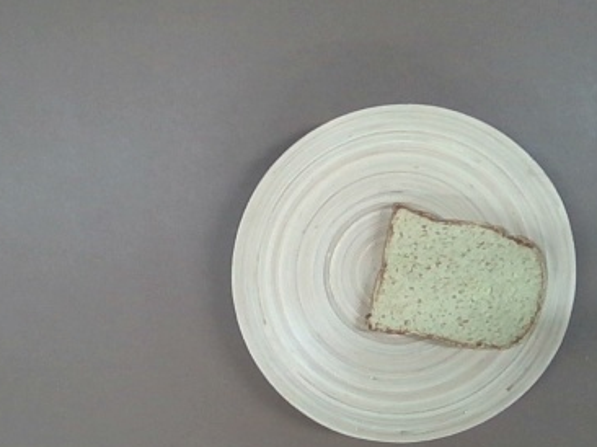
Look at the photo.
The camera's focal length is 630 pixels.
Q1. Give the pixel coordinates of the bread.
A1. (x=459, y=300)

